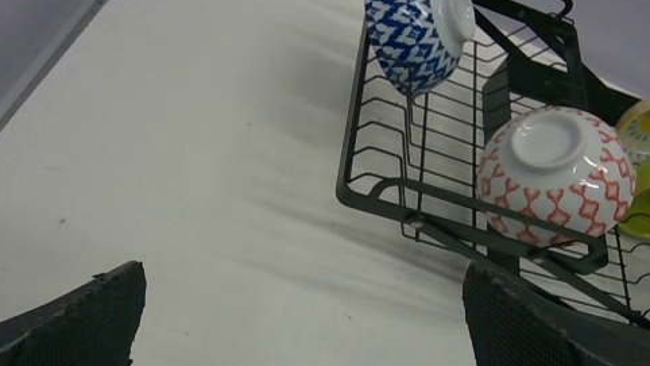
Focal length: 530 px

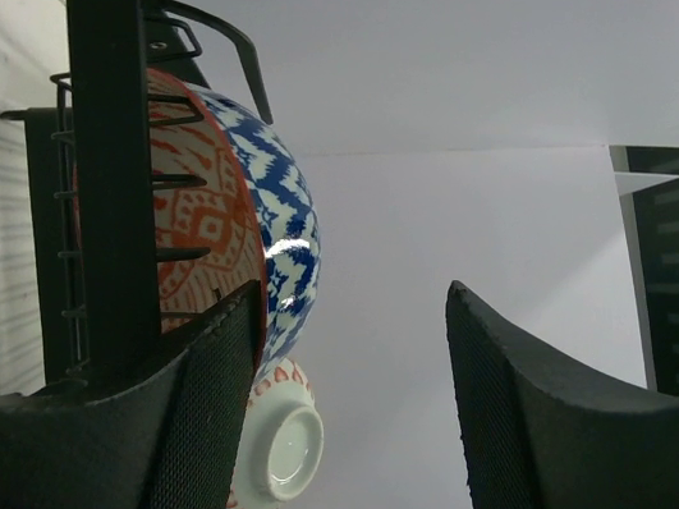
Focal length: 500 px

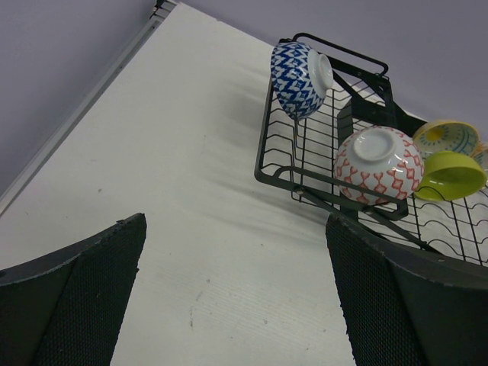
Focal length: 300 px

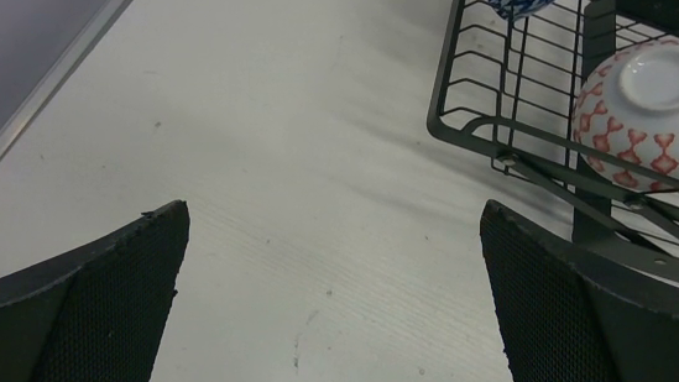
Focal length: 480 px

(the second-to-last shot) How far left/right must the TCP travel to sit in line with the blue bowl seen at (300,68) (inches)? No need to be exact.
3 right
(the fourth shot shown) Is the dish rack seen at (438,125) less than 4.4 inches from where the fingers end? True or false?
false
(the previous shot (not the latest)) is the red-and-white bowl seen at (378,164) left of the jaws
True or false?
false
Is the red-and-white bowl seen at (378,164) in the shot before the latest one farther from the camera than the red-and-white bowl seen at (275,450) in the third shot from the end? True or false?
true
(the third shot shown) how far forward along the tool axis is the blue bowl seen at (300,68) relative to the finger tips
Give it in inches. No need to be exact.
12
